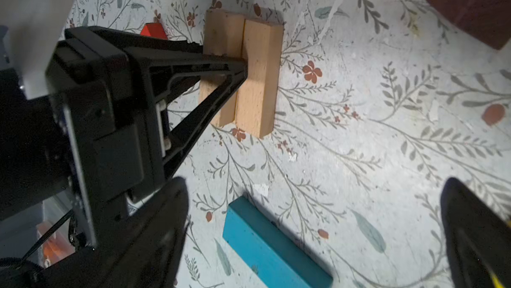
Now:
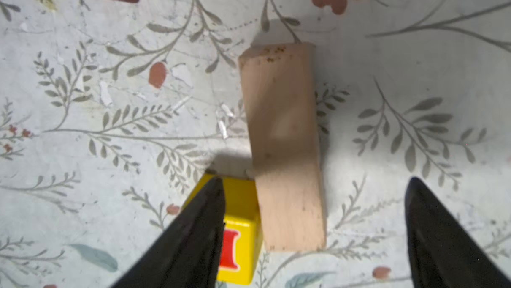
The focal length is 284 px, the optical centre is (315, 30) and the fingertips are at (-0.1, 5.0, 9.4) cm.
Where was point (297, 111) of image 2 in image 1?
out of view
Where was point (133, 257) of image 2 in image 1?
[402, 250]
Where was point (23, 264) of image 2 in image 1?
[312, 204]
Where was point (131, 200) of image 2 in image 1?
[421, 204]
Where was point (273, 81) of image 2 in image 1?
out of view
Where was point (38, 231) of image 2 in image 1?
[333, 188]
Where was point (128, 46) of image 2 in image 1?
[472, 81]
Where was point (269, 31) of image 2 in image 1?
out of view
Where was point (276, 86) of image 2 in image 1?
out of view
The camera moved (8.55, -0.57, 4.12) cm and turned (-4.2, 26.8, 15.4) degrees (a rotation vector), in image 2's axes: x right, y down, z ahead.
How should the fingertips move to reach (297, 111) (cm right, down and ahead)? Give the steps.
Match in image 1: out of view, so can't triangulate
Estimated depth ≈ 10.0 cm
Right of the camera ≈ -0.7 cm
Down from the camera ≈ 2.7 cm
Offset = (right, down, depth) − fingertips = (-0.7, 2.7, 10.0) − (-0.1, 5.0, 9.4) = (-0.6, -2.3, 0.6) cm
Between the fingers? no
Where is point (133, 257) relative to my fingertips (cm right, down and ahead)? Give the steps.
Match in image 1: (402, 250)
Lens distortion: small
Corrected for the turn = (402, 250) rotated by (4.2, -26.8, -15.4) degrees = (313, 195)
Shift in x = 313 − 133 = 180 px
Pixels from centre = 313 − 315 = -2 px
Depth = (focal length × move right − pixels from centre × move ahead) ÷ shift = (284 × 8.55 − (-2) × 4.12) ÷ 180 = (2428.2 − (-8.24)) ÷ 180 = 2436.44 ÷ 180 = 13.5 cm
Right of the camera ≈ -8.6 cm
Down from the camera ≈ 10.1 cm
Offset = (right, down, depth) − fingertips = (-8.6, 10.1, 13.5) − (-0.1, 5.0, 9.4) = (-8.5, 5.1, 4.1) cm
Between the fingers? no
